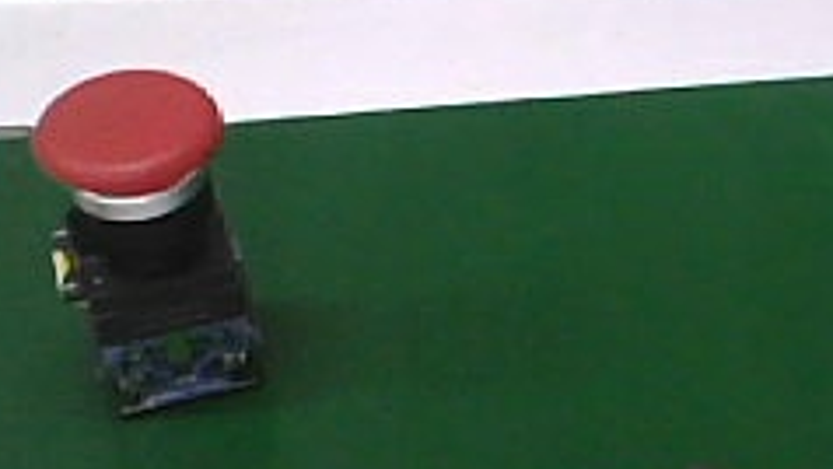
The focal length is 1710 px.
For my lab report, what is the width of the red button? Roughly 1.4 in.
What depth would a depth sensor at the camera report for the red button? Roughly 13.8 in.
